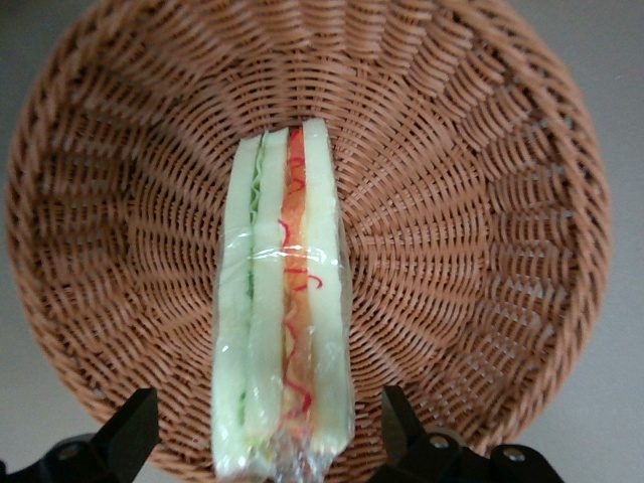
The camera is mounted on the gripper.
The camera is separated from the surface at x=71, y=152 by 19 centimeters.
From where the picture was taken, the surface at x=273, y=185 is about 18 centimeters away.
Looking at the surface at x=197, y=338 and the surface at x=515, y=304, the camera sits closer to the surface at x=515, y=304.
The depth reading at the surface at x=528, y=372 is 20 centimeters.
